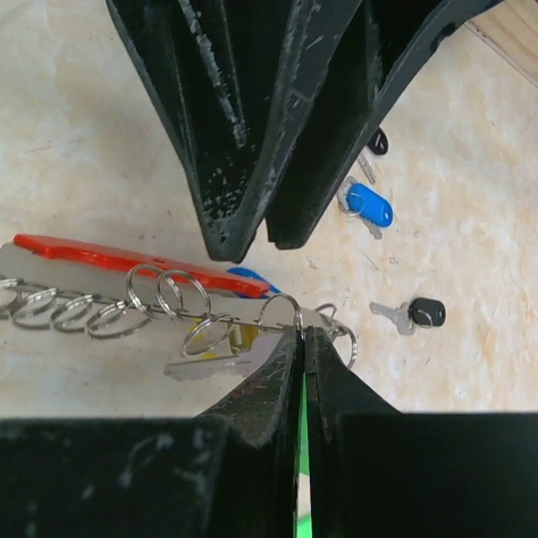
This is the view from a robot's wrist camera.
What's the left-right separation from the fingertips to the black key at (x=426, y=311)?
9.0 cm to the right

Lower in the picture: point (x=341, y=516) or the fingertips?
Point (x=341, y=516)

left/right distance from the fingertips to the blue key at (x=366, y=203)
3.8 cm to the right

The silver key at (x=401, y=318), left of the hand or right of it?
Right

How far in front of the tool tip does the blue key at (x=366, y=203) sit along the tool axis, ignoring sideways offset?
16.6 cm

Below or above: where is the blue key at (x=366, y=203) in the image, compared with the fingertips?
Above

